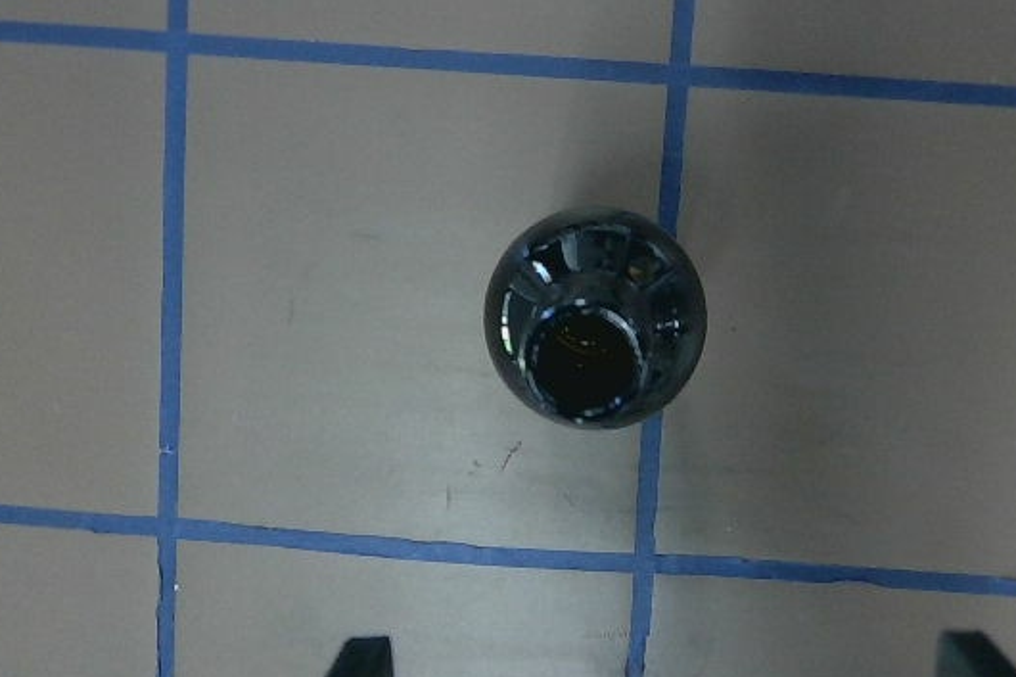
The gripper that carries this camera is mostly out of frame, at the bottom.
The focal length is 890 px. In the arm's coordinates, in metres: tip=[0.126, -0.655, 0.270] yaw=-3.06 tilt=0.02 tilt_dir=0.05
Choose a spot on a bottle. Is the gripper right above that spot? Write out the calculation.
Bottle: pixel (595, 319)
Where the gripper would land: (626, 395)
Gap right in the picture ≈ -0.012 m
Gap up in the picture ≈ 0.055 m
Picture right, in the arm's axes = (cos(yaw), sin(yaw)) = (cos(-3.06), sin(-3.06)) = (-0.997, -0.082)
Picture up, in the arm's axes = (-sin(yaw), cos(yaw)) = (0.082, -0.997)
Move = gap right × picture right + gap up × picture up = -0.012 × (-0.997, -0.082) + 0.055 × (0.082, -0.997) = (0.016, -0.054) m
Goal = tip + move = (0.126, -0.655) + (0.016, -0.054) = (0.142, -0.709) m
Distance to move = √(0.016² + (-0.054)²) = 0.056 m
Lined up (within 0.02 m)? 0.056 ≥ 0.02, so no
